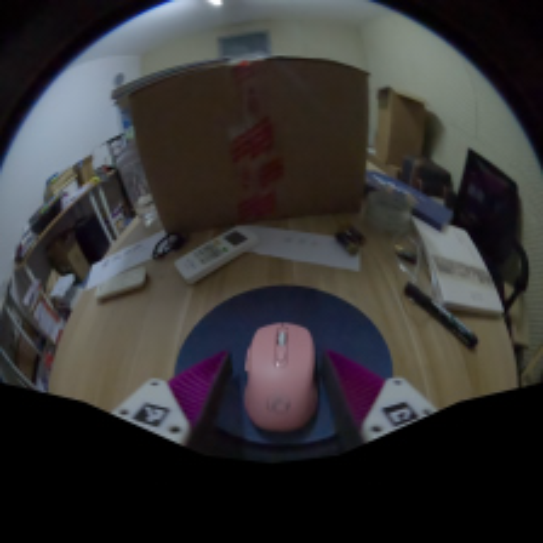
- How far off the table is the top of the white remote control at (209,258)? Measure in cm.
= 1.9
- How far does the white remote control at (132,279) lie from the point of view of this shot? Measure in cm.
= 29.6
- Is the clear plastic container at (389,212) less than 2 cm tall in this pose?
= no
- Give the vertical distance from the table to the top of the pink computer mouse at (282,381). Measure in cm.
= 4.6
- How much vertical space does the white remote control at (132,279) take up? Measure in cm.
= 1.6
